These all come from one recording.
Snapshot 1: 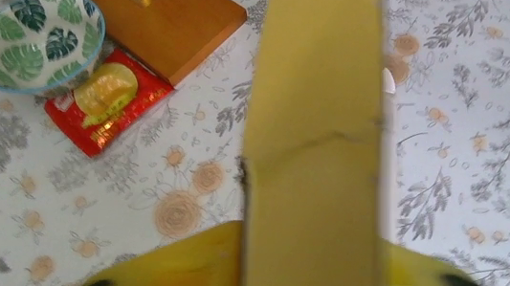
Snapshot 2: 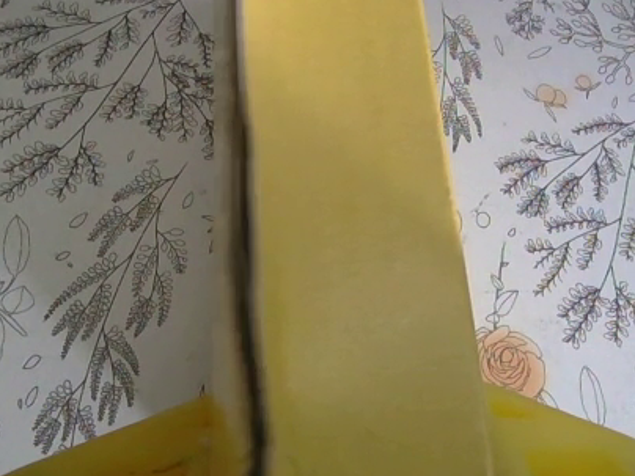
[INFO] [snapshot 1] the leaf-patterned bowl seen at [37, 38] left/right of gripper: left
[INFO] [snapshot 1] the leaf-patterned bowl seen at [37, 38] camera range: 15.7 in
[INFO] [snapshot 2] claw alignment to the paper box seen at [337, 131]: left by 0.1 in, then up by 1.8 in
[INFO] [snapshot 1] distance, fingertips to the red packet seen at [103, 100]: 12.7 in
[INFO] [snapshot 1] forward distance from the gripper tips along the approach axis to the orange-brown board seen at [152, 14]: 13.7 in
